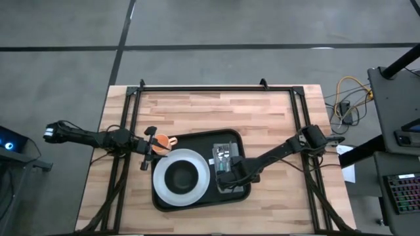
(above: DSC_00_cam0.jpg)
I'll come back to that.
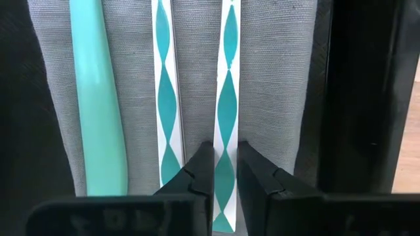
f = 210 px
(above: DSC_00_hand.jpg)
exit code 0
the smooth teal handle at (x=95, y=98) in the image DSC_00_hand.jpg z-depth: 87 millimetres
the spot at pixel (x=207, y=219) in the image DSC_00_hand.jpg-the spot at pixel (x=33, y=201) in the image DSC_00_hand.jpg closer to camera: the spot at pixel (x=207, y=219) in the image DSC_00_hand.jpg
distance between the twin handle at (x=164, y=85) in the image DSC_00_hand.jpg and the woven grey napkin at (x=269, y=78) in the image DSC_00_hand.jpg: 41 millimetres
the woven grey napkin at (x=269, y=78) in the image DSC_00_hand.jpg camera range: 83 millimetres
